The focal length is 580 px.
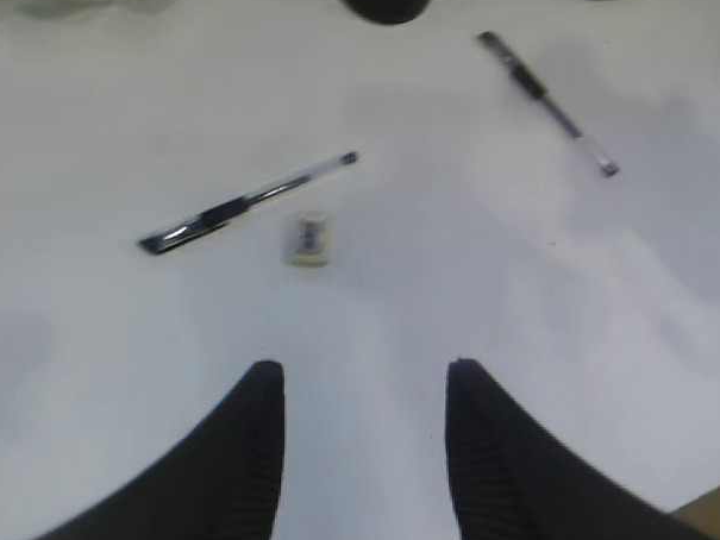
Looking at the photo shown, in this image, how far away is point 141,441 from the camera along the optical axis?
1.077 ft

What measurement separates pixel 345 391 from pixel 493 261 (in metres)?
0.138

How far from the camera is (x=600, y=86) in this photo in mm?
473

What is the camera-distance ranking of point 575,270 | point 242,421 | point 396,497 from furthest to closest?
1. point 575,270
2. point 396,497
3. point 242,421

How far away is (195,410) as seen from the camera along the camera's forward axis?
33.9 cm

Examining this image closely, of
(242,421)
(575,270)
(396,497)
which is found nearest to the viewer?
(242,421)

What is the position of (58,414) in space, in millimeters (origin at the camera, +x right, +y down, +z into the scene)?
(-163, 78, 323)

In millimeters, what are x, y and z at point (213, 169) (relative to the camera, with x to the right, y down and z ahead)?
(-96, -66, 381)

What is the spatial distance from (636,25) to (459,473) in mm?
511

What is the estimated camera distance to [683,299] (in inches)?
17.14

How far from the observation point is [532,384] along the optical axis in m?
0.391

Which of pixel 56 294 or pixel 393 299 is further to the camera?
pixel 393 299

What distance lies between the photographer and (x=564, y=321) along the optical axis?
408 mm

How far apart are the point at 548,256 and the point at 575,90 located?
0.146 m

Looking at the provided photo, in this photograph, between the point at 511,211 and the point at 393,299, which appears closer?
the point at 393,299

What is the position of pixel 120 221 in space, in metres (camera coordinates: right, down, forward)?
(-0.146, -0.030, 0.359)

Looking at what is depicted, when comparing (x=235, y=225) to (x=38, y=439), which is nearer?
(x=38, y=439)

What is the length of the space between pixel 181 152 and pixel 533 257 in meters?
0.252

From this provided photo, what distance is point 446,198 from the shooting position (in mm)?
415

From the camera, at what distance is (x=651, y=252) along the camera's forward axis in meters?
0.440

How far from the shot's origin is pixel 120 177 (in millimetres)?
366

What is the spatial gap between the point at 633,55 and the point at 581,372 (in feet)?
0.907

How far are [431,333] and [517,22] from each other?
27.1 cm
